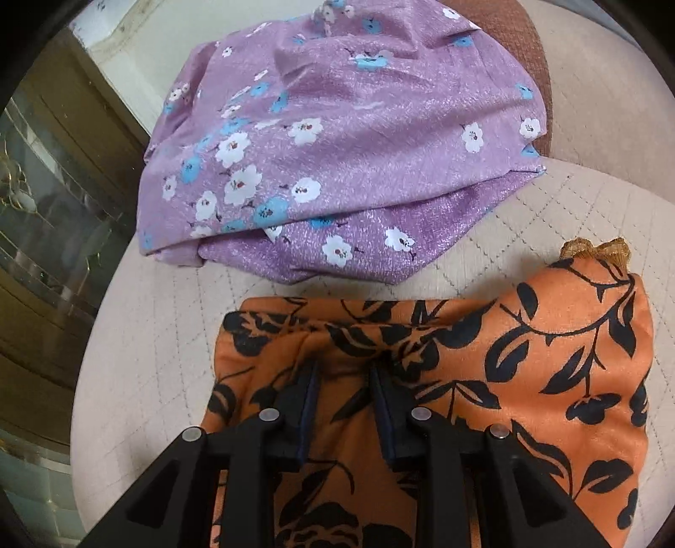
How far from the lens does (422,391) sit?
0.321 feet

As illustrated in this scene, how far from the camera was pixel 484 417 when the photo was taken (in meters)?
0.085

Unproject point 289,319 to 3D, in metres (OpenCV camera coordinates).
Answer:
(-0.027, 0.012, 0.134)

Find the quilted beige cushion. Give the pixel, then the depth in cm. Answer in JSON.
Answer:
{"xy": [148, 337], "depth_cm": 20.7}

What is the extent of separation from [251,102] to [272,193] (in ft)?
0.434

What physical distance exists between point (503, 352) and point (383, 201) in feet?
0.351

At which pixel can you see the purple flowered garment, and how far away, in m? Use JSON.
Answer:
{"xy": [346, 139], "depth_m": 0.127}

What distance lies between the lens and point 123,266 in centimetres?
31.4

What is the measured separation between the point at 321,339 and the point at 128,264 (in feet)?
1.253

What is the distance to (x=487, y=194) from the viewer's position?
15.7 cm

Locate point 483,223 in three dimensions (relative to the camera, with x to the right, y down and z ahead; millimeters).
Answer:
(99, -51, 159)

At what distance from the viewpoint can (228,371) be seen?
0.403ft

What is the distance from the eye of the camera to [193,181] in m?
0.142

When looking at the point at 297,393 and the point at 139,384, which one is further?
the point at 139,384

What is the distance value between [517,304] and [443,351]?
40 mm

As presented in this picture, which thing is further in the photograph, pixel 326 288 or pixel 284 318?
pixel 326 288

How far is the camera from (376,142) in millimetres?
133

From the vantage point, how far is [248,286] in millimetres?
191

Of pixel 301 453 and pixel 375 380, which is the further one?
pixel 375 380
